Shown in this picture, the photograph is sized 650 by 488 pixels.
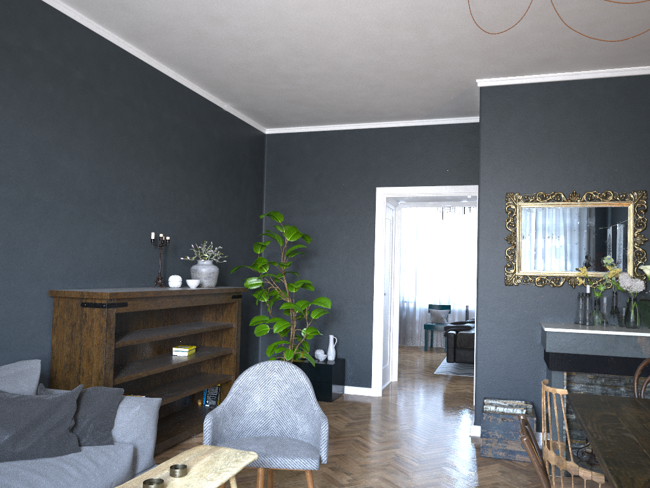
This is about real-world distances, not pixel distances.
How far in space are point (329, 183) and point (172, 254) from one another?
2.22 m

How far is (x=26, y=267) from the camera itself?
337cm

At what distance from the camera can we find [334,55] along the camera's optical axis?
171 inches

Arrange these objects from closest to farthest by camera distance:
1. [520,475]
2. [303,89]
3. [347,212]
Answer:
[520,475], [303,89], [347,212]

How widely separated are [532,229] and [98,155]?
11.2 ft

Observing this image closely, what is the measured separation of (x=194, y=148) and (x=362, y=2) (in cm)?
228

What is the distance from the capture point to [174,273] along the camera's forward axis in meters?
4.88

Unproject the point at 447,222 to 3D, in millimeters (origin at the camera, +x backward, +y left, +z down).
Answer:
(-10468, -2273, -575)

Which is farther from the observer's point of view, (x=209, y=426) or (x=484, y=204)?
(x=484, y=204)

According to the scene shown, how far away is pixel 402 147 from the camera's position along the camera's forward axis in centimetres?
616

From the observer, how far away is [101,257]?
13.1 ft

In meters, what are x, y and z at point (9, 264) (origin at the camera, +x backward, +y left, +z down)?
(-3.26, 1.82, 0.07)

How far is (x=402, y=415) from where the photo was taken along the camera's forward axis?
5287 mm

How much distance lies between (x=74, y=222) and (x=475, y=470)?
3.18 meters

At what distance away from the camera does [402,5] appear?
3.51 meters

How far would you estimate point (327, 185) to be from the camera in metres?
6.41

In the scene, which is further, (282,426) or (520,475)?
(520,475)

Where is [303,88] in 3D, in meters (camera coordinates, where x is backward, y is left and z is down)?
(-5.15, 0.19, -1.50)

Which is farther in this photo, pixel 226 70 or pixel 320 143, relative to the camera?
pixel 320 143

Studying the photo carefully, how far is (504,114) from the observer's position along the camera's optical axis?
4.75 meters

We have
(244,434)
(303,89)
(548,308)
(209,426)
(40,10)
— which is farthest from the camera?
(303,89)

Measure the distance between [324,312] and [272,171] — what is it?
208 centimetres

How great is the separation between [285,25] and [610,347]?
3.15 metres
